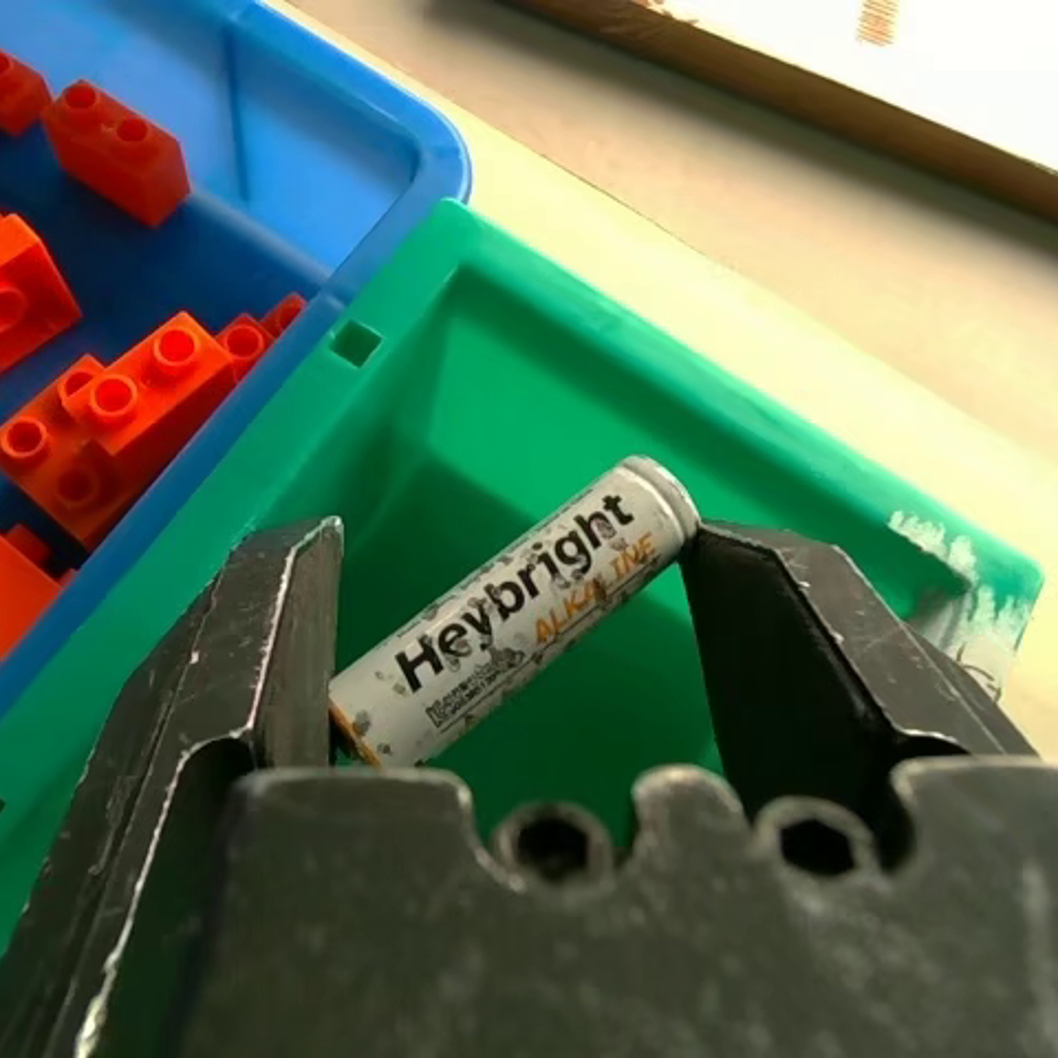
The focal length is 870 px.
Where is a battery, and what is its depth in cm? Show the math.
Location: (481, 640)
Edges: (350, 742), (684, 489)
Apparent size = sqrt((684 - 350)^2 + (742 - 489)^2) = 419 px
Real size ≈ 5.1 cm
Distance = focal length * real size / apparent size = 870 * 5.1 / 419 = 10.6 cm
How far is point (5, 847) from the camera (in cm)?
10.3
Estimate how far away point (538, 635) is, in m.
0.103
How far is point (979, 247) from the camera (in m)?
0.227
